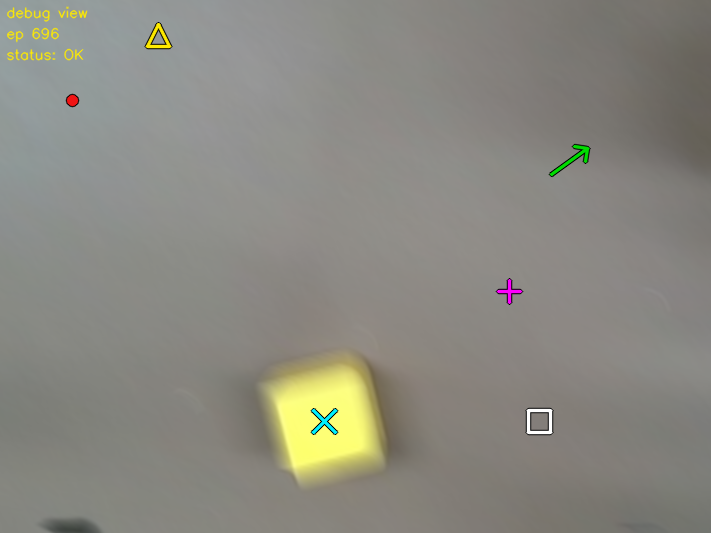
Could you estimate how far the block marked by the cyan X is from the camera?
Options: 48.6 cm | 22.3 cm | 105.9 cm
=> 48.6 cm
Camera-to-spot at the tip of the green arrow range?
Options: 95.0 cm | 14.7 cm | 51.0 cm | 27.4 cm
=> 51.0 cm
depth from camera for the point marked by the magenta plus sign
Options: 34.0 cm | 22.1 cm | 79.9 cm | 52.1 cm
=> 52.1 cm
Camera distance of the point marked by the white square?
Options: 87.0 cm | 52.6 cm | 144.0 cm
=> 52.6 cm
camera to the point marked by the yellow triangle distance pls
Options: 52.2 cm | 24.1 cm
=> 52.2 cm
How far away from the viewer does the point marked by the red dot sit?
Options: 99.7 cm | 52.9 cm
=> 52.9 cm
